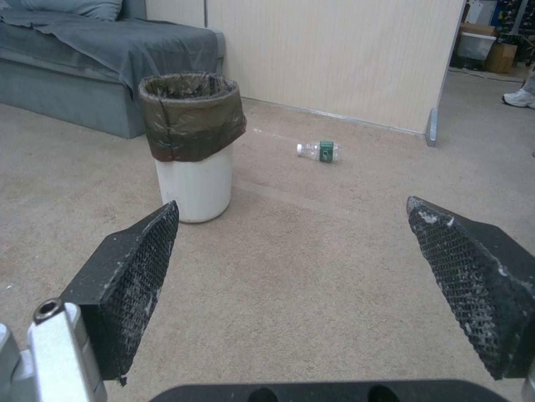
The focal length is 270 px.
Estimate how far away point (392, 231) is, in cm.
77.2
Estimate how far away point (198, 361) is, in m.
0.45
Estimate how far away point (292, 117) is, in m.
1.47
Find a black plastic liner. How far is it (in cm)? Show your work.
Position in the image: (194, 118)
Edge pixels: (145, 124), (242, 107)
Size in the image = √((242 − 145)² + (124 − 107)²) = 98 px
Actual size ≈ 24.4 cm
Depth = focal length × actual size ÷ size in the image = 270 × 24.4 ÷ 98 = 67.2 cm
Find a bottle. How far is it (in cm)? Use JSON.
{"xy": [326, 151], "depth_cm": 110.2}
